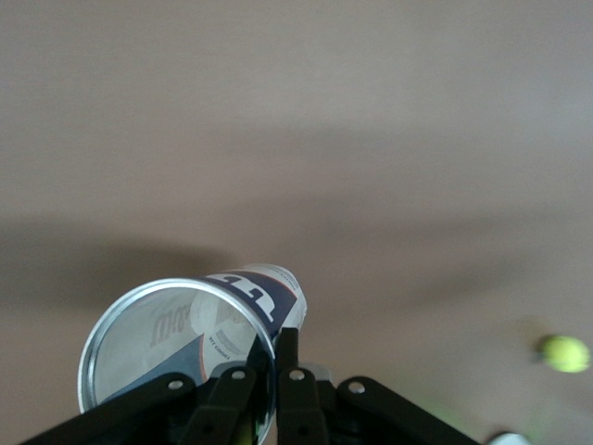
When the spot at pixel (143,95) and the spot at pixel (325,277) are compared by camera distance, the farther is the spot at pixel (325,277).
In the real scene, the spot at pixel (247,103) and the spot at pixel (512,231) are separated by 49 centimetres, point to point.
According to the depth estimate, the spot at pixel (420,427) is 9 centimetres from the camera.
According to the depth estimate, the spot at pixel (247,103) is 36 centimetres from the camera.
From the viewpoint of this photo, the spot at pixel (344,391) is 11 centimetres away.
